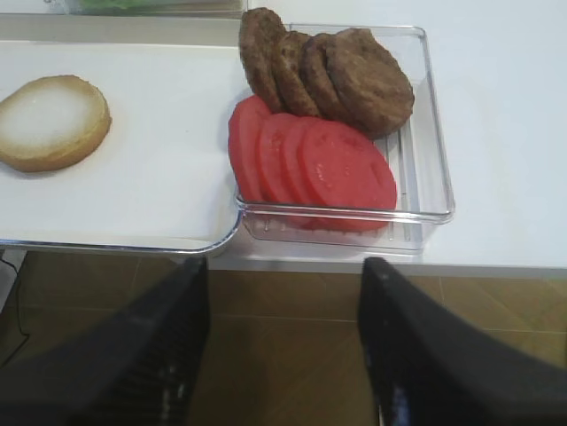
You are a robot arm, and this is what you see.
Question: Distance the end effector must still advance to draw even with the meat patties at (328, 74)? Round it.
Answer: Approximately 9in

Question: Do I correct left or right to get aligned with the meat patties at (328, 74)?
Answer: Right

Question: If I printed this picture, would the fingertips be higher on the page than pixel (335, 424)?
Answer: Yes

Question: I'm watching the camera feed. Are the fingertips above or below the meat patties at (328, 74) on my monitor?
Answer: Below

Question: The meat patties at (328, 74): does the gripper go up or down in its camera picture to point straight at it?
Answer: Up

